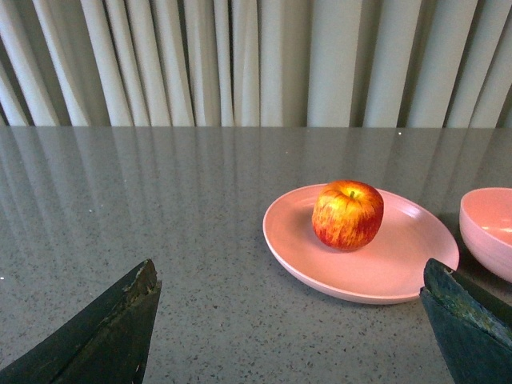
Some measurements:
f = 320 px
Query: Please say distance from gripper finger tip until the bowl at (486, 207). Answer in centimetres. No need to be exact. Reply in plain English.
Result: About 36cm from the bowl.
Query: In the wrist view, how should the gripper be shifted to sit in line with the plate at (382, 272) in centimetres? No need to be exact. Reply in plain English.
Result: Shift 12cm right and 15cm down.
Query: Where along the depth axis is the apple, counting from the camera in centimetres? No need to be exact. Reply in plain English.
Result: It's roughly 30cm from the lens.
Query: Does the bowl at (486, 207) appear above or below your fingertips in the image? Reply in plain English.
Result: In the image, the bowl at (486, 207) is above the fingertips.
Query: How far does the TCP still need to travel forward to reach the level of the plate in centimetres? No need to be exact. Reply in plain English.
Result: Something like 16cm.
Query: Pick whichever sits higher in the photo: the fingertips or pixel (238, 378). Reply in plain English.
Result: The fingertips are higher in the photo.
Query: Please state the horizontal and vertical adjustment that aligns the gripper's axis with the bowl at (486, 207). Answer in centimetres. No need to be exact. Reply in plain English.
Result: Go 25cm right and 12cm down.
